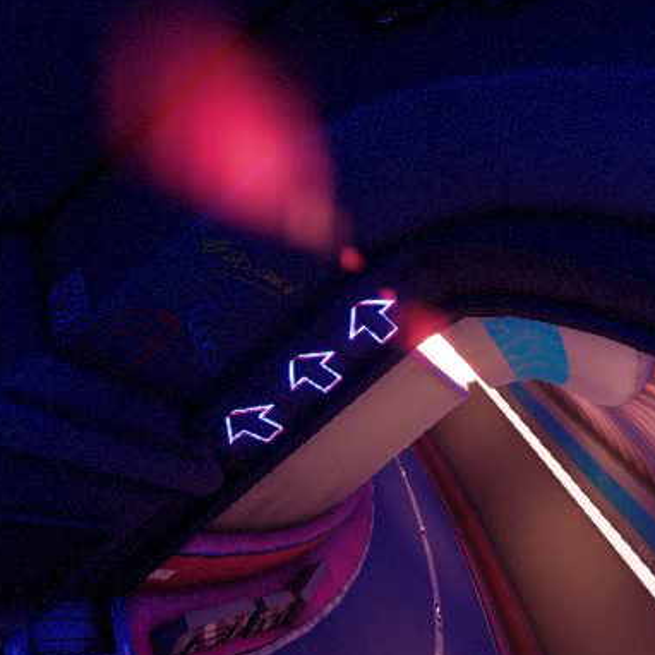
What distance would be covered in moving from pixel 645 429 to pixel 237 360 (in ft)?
61.1

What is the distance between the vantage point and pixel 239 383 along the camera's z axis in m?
8.93

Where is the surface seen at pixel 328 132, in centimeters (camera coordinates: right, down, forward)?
(3, -238, 649)

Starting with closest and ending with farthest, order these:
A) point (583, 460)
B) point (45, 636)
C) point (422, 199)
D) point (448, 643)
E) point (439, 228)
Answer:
point (422, 199), point (439, 228), point (45, 636), point (448, 643), point (583, 460)

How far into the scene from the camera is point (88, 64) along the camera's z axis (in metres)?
7.90

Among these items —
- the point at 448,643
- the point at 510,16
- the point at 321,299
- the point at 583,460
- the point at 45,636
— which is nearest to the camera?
the point at 510,16

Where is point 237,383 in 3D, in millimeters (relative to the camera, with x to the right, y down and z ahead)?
(-1386, 836, 8953)

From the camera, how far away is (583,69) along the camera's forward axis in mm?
4753

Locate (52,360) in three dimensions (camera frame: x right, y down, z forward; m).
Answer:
(-3.46, 0.38, 7.35)

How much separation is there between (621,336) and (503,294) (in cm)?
206

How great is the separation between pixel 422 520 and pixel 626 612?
11574mm

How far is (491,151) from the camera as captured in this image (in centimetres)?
643

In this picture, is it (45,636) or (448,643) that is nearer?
(45,636)

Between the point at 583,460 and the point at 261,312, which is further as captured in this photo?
the point at 583,460

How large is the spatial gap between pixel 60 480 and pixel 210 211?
4.53m

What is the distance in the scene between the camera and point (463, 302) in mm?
9811

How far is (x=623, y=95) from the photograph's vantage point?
4.76 meters

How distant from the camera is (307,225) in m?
7.70

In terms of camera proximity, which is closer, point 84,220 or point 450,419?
point 84,220

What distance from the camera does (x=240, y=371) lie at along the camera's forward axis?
903 cm

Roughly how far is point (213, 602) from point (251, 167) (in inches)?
449

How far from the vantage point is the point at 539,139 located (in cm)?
589

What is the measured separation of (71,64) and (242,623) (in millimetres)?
12121
